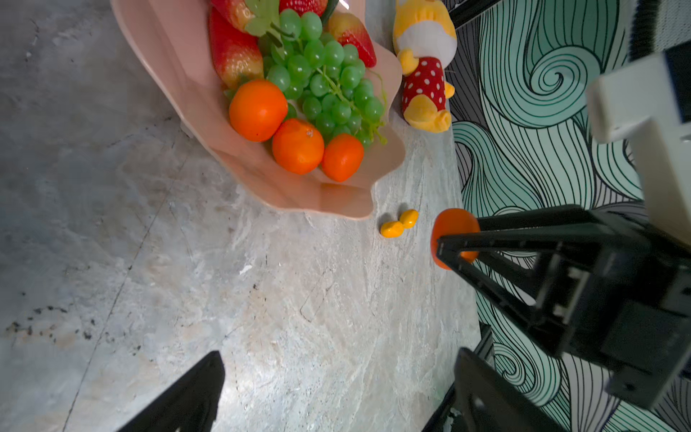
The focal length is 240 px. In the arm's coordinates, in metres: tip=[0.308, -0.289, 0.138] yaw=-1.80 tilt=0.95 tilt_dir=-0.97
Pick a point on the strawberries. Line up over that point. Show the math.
Strawberries: at (233, 56)
Going straight down, the gripper lands at: (221, 317)
Gap right in the picture ≈ -0.021 m, ignoring height (the point only appears right of the landing spot because of the viewpoint)
Gap up in the picture ≈ 0.172 m
Picture right, in the arm's axes = (cos(yaw), sin(yaw)) = (cos(-1.80), sin(-1.80)) = (-0.227, -0.974)
Picture up, in the arm's axes = (-sin(yaw), cos(yaw)) = (0.974, -0.227)
Move = gap right * picture right + gap up * picture up = -0.021 * (-0.227, -0.974) + 0.172 * (0.974, -0.227) = (0.172, -0.019) m
Target = tip + move = (0.308, -0.289) + (0.172, -0.019) = (0.480, -0.308) m
Length of the move = sqrt(0.172^2 + (-0.019)^2) = 0.173 m
Lined up before the move (within 0.02 m)? 0.173 >= 0.02, so no
